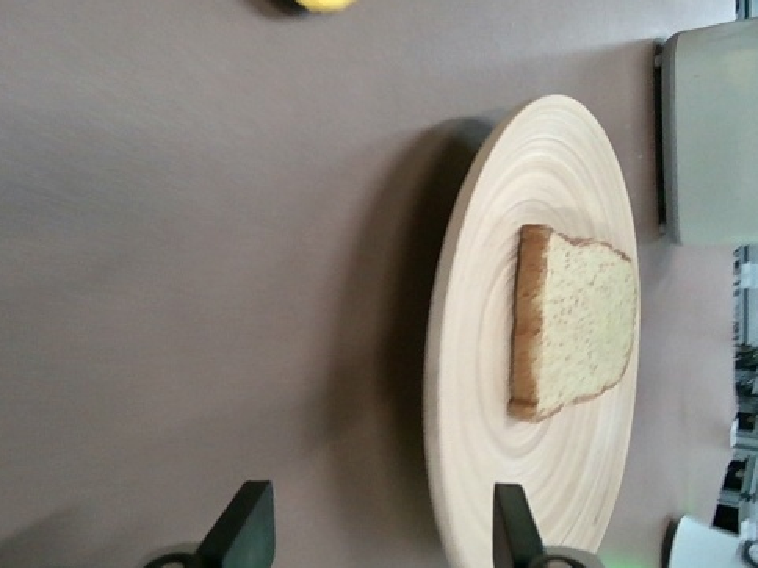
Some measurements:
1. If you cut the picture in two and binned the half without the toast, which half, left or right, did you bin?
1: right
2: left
2
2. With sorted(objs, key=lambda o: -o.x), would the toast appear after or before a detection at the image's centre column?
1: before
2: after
1
